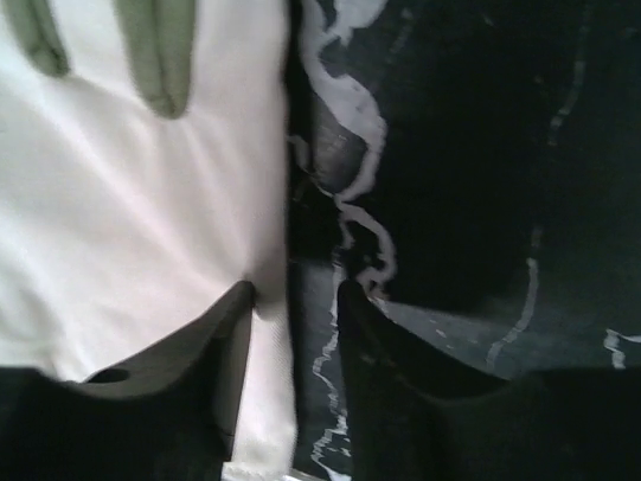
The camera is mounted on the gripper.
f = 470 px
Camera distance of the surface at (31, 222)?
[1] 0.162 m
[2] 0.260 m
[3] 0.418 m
1

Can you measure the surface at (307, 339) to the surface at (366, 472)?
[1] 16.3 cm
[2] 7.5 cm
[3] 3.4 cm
2

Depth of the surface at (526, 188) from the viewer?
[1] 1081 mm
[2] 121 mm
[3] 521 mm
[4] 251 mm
2

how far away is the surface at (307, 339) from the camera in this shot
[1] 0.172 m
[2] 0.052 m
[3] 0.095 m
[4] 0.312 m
1

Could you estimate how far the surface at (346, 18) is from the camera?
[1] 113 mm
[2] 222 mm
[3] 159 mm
1

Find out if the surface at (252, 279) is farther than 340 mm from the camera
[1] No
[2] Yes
1

